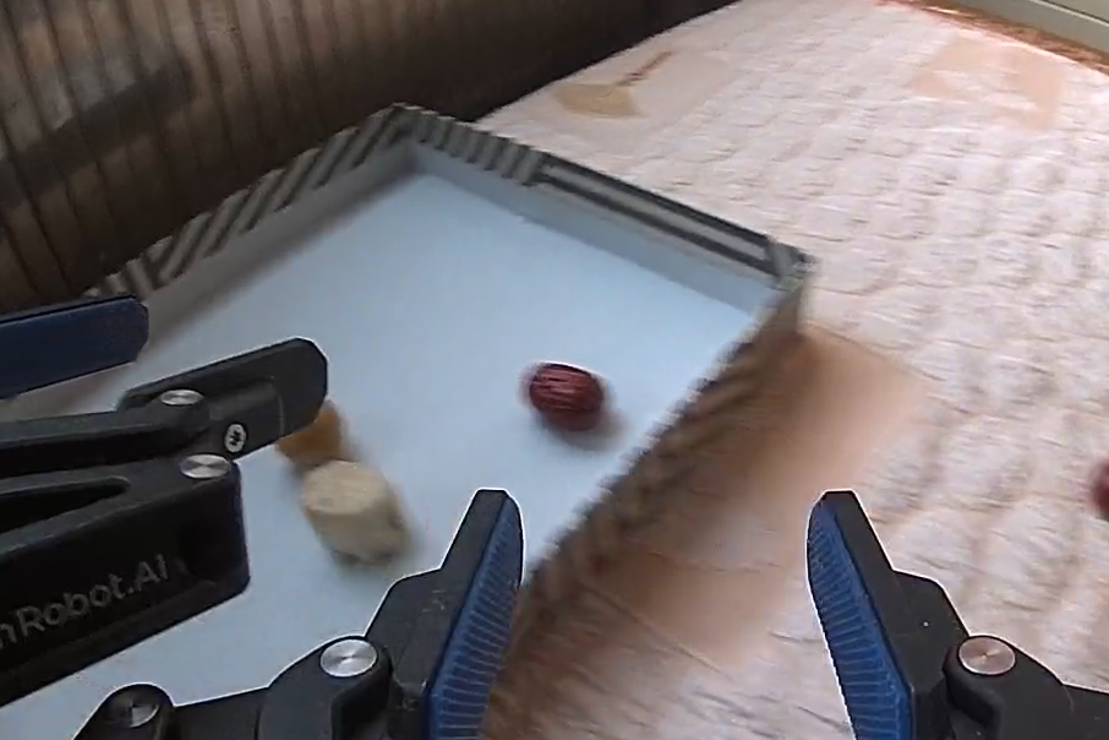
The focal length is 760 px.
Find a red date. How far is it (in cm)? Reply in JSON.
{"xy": [568, 393], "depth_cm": 23.5}
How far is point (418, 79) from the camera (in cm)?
50.6
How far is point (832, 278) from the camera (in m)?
0.305
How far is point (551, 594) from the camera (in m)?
0.187
